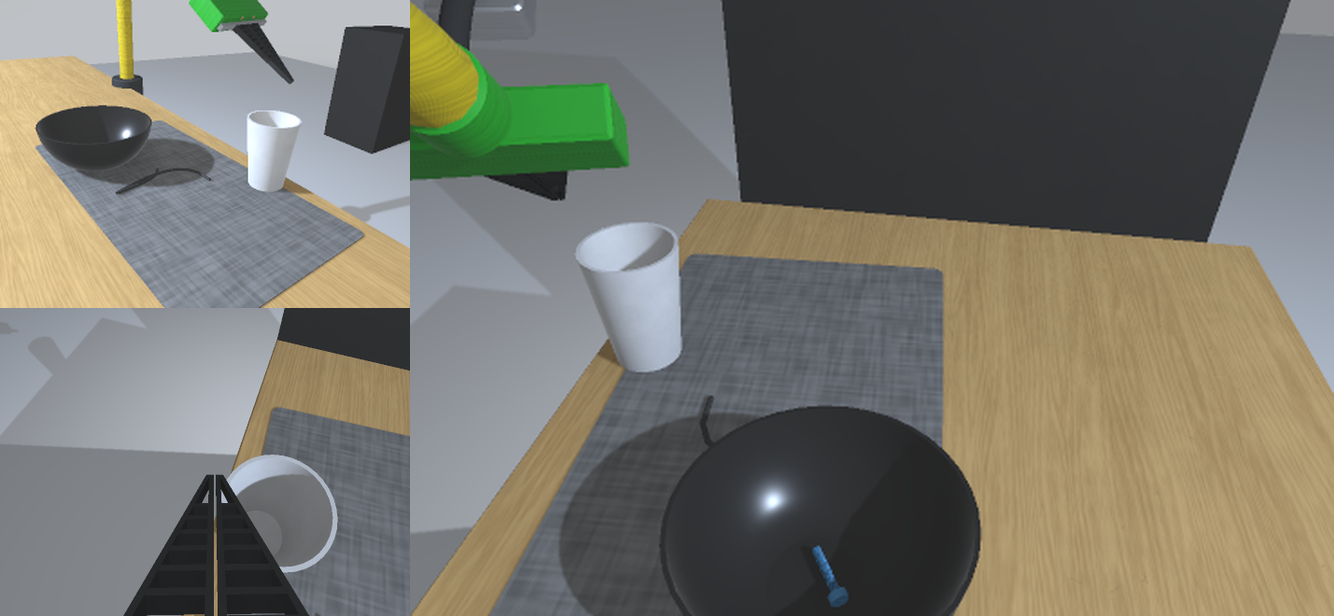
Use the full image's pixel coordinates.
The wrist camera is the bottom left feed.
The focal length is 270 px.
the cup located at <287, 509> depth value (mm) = 245
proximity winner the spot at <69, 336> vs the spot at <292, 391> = spot at <292, 391>
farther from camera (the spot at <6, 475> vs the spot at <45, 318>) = spot at <45, 318>
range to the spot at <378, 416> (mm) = 328
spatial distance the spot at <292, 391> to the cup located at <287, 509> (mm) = 177
